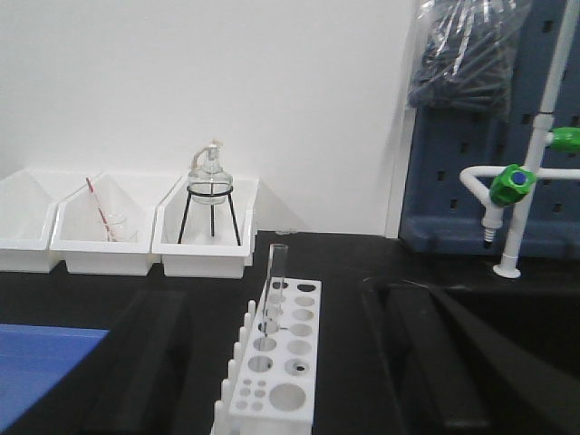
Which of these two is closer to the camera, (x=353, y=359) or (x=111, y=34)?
(x=353, y=359)

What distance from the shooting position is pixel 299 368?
415 millimetres

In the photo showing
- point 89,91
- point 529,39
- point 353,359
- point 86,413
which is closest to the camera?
point 86,413

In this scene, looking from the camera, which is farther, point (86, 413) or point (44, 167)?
point (44, 167)

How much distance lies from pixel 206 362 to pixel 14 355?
0.752 feet

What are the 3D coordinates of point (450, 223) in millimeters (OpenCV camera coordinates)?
(314, 38, 893)

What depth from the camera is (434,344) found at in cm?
9.6

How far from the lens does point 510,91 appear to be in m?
0.761

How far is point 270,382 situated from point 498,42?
0.652m

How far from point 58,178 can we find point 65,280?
0.876 feet

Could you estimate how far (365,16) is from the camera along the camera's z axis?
805 millimetres

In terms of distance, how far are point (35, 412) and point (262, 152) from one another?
2.735 feet

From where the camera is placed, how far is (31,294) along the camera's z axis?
2.245 feet

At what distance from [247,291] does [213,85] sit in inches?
15.46

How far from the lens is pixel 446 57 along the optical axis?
0.748 m

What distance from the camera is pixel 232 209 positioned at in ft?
2.579

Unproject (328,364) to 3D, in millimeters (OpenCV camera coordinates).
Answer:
(46, 201, 566)

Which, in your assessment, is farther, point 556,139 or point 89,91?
point 89,91

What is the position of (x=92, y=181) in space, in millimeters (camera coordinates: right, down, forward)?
(-371, -42, 845)

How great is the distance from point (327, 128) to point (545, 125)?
36.6 cm

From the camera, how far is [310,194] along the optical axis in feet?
3.034

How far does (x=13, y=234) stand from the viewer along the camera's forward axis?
2.729ft

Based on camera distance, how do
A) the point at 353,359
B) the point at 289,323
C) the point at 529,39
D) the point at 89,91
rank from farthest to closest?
the point at 89,91
the point at 529,39
the point at 353,359
the point at 289,323
